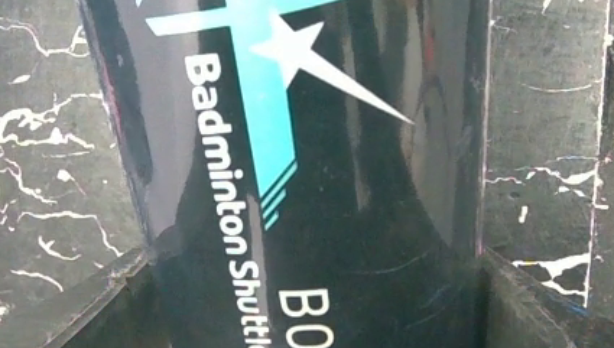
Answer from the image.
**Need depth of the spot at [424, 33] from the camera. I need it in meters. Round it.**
The spot at [424, 33] sits about 0.08 meters away.

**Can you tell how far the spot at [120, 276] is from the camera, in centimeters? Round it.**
The depth is 12 centimeters.

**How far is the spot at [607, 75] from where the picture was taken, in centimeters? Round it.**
Looks like 25 centimeters.

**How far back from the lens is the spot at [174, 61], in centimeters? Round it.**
I'd say 8 centimeters.

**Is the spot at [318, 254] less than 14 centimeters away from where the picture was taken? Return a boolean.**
True

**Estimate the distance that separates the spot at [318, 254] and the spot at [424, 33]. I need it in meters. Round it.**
They're about 0.03 meters apart.

